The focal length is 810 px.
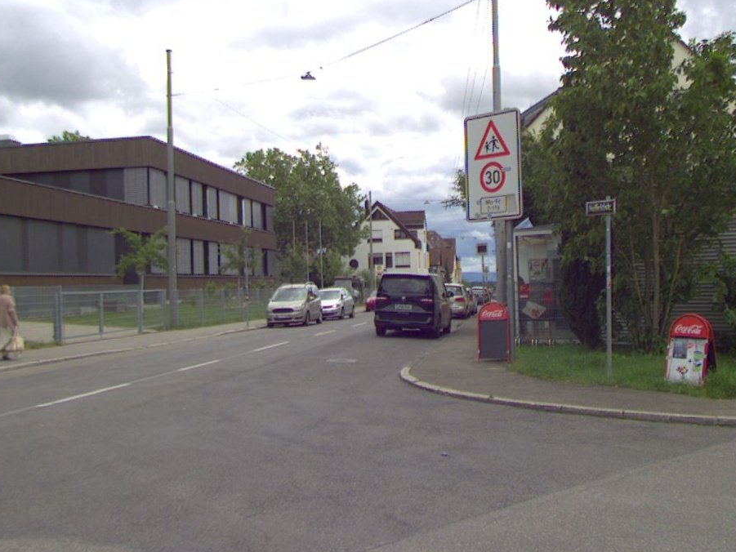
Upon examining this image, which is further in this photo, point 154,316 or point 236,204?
point 236,204

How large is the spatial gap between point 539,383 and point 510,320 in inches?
308

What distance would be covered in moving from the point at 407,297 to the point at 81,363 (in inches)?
408

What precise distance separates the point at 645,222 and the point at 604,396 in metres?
4.76

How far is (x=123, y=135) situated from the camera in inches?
1868

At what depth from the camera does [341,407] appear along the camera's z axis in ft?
32.4

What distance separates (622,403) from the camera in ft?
34.7

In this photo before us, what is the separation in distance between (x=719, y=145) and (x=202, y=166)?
46267 mm

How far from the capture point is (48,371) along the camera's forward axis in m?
14.4

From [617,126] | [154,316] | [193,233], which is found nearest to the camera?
[617,126]

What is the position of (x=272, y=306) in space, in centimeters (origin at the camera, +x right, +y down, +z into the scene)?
(-387, 118, 3245)

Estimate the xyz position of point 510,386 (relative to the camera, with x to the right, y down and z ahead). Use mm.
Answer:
(2069, 1543, 11861)

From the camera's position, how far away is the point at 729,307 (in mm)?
15032

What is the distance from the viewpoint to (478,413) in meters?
9.81

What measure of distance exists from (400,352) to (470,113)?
17.7 ft

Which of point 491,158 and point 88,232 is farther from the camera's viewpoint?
point 88,232

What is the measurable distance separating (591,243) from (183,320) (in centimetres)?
1904

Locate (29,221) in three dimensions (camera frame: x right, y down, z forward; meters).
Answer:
(-15.00, -2.33, 35.35)

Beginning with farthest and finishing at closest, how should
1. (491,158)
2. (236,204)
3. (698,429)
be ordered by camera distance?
(236,204)
(491,158)
(698,429)

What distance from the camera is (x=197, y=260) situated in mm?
55028

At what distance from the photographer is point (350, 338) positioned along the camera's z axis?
70.8 ft

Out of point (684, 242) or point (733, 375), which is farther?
point (684, 242)

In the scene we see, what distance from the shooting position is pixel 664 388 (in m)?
11.6
